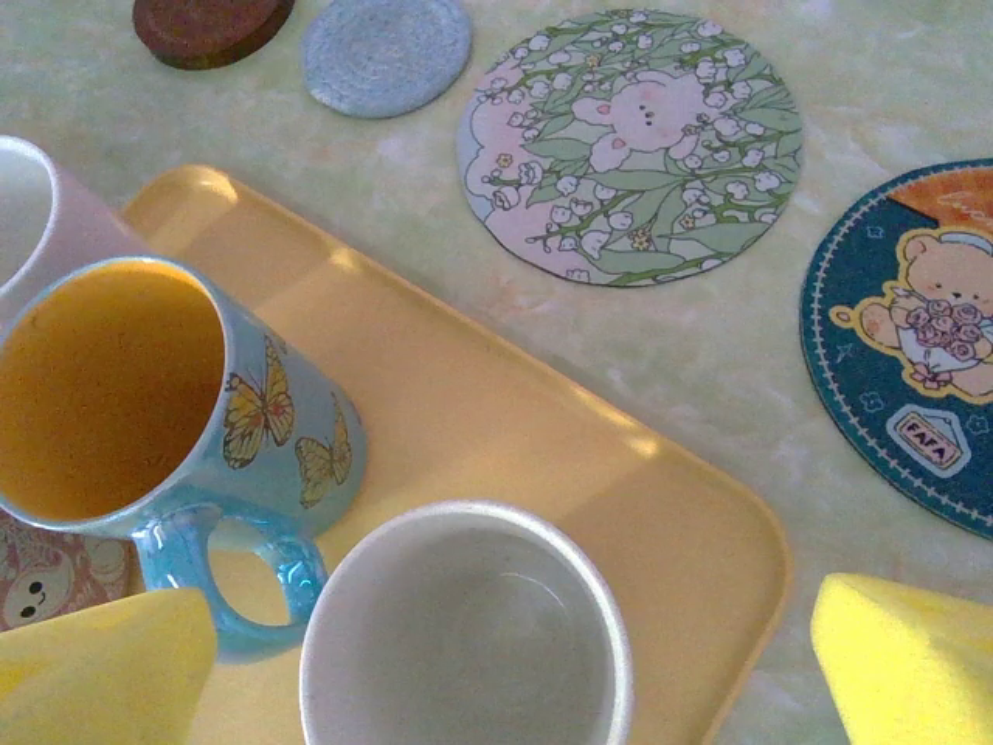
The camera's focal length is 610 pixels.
Operator: Determine whether a 6 in forward translation of the gripper moves the fingertips beyond the point level with the round grey-blue coaster located at 380,58.
Robot: Nope.
Operator: On the image's horizontal axis, does the yellow tray located at 467,418 fall left or right of the brown coaster located at 191,34?
Robot: Right.
Operator: Spatially speaking, is the gripper on the right-hand side of the round grey-blue coaster located at 380,58?
Robot: Yep.
Operator: On the screen, to get to the yellow tray located at 467,418, which vertical direction does the brown coaster located at 191,34 need to take?
Robot: Down.
